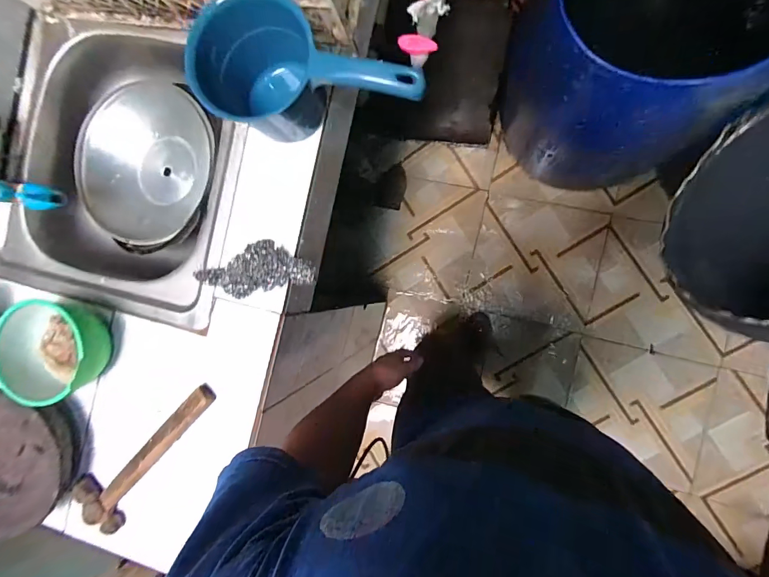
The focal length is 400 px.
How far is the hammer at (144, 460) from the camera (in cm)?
55.5
